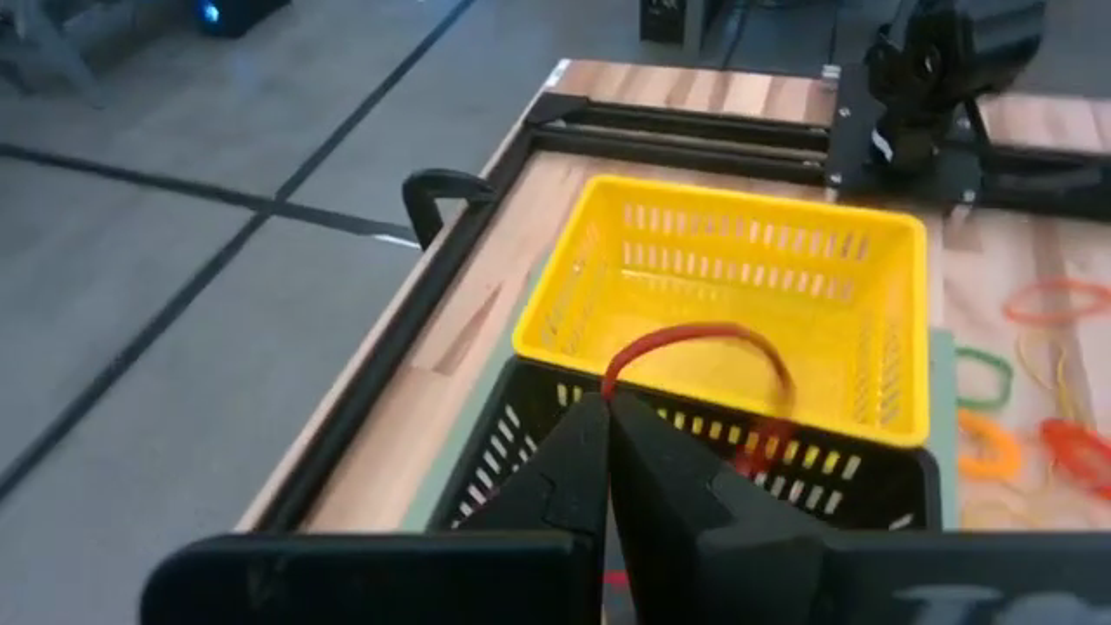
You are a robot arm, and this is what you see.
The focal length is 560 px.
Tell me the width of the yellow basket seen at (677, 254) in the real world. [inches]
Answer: 6.0 inches
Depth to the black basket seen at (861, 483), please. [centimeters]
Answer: 20.1 centimeters
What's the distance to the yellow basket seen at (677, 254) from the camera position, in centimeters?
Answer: 29.4 centimeters
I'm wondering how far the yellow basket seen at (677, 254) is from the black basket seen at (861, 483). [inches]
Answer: 5.5 inches
